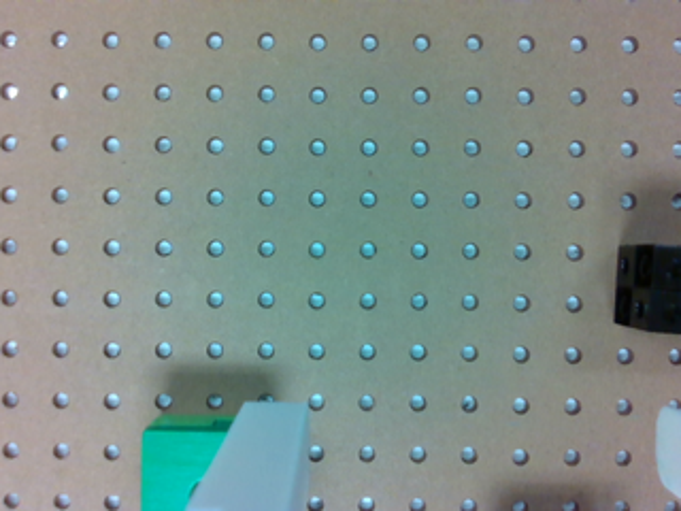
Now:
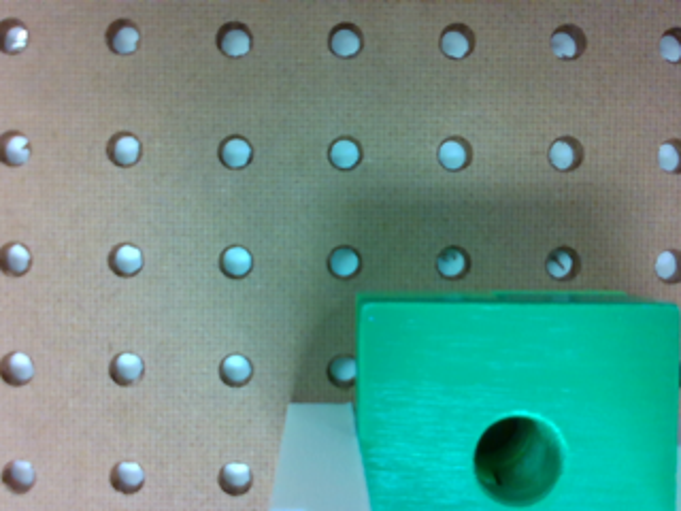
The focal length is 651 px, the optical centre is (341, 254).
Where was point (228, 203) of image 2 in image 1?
[108, 373]
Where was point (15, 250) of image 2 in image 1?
[10, 395]
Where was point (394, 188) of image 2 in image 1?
[186, 365]
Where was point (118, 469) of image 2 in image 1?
[57, 497]
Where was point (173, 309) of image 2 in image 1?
[82, 423]
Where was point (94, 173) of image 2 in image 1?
[46, 360]
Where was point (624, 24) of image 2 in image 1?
[292, 290]
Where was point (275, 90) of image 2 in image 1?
[130, 321]
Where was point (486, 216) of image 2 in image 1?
[229, 378]
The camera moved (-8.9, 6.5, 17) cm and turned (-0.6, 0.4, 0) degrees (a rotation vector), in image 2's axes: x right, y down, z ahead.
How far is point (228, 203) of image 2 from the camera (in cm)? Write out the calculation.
In image 1: (108, 373)
Lens distortion: small
Corrected for the turn = (108, 373) rotated by (0.6, -0.4, 0) degrees = (103, 366)
Parallax in y = 366 - 203 = 163 px
Pixels from centre = 366 - 254 = 112 px
Depth = (focal length * move down - pixels from centre * move ahead) / parallax = (651 * 6.5 - 112 * 17) / 163 = (4231.5 - 1904) / 163 = 2327.5 / 163 = 14.3 cm
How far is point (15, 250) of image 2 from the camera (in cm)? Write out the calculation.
In image 1: (10, 395)
Lens distortion: small
Corrected for the turn = (10, 395) rotated by (0.6, -0.4, 0) degrees = (5, 388)
Parallax in y = 388 - 250 = 138 px
Pixels from centre = 388 - 254 = 134 px
Depth = (focal length * move down - pixels from centre * move ahead) / parallax = (651 * 6.5 - 134 * 17) / 138 = (4231.5 - 2278) / 138 = 1953.5 / 138 = 14.2 cm
